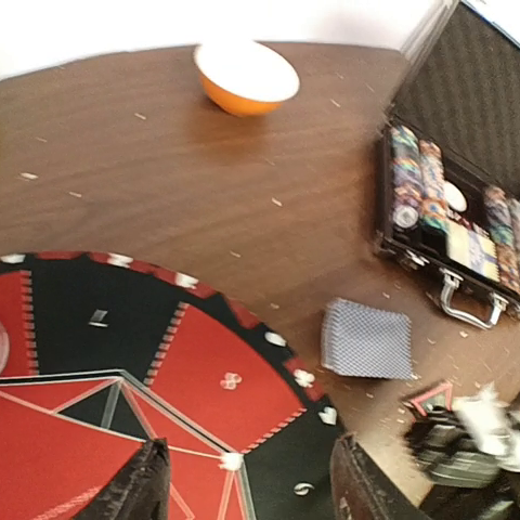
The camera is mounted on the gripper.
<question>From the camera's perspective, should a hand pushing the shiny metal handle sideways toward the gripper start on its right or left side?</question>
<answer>right</answer>
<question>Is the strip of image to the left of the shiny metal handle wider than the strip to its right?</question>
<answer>yes</answer>
